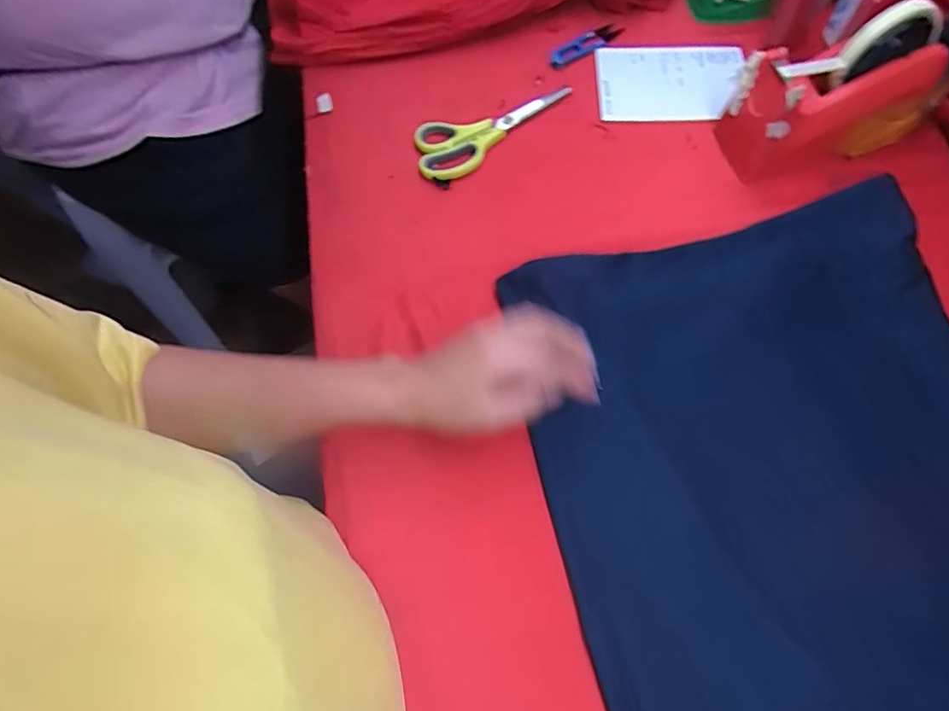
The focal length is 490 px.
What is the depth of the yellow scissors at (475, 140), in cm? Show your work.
Edges: (413, 134), (571, 94)
True span across the line of sight: about 17.1 cm
Apparent span = sqrt((571 - 413)^2 + (134 - 94)^2) = 163 px
Distance = focal length * true span / apparent span = 490 * 17.1 / 163 = 51.4 cm
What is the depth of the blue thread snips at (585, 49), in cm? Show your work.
Edges: (550, 65), (621, 28)
True span across the line of sight: about 9.1 cm
Apparent span = sqrt((621 - 550)^2 + (65 - 28)^2) = 80 px
Distance = focal length * true span / apparent span = 490 * 9.1 / 80 = 55.7 cm
